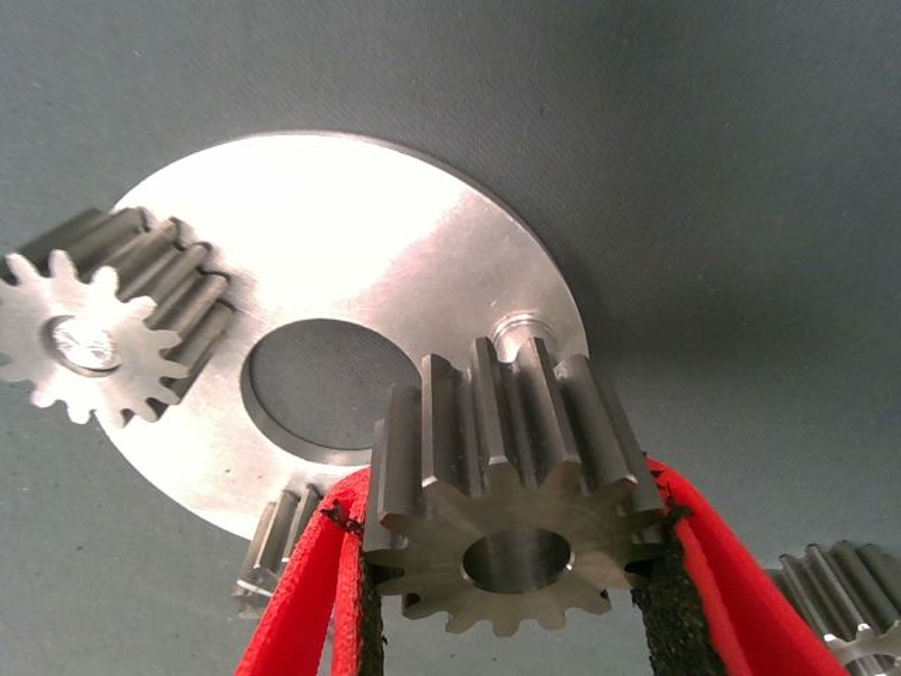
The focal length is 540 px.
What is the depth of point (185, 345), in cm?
11.1
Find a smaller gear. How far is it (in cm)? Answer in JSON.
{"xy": [114, 317], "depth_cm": 9.9}
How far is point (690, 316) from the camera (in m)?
0.14
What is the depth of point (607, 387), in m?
0.08
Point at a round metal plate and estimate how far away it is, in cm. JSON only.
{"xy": [327, 226], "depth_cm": 11.8}
